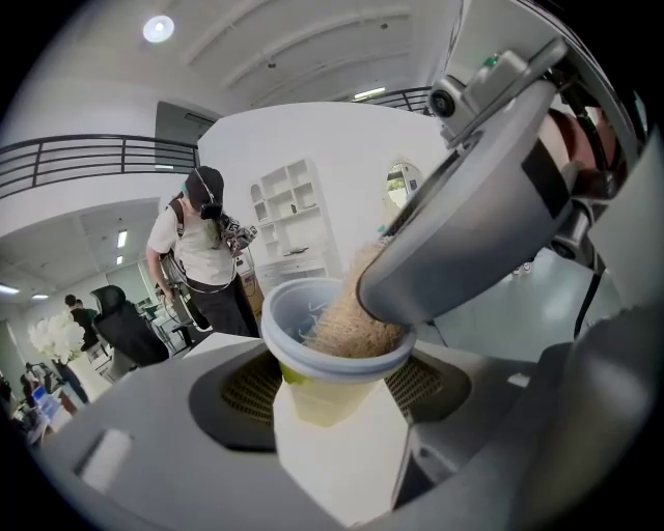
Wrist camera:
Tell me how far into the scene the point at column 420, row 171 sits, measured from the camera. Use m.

About 1.6m.

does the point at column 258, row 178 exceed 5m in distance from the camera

No.

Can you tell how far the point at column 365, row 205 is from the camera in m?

About 1.9m.

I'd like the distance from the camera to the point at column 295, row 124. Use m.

About 1.8m.

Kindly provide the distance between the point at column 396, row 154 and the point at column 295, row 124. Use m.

About 1.5m.

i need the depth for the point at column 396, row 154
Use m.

About 1.6m.

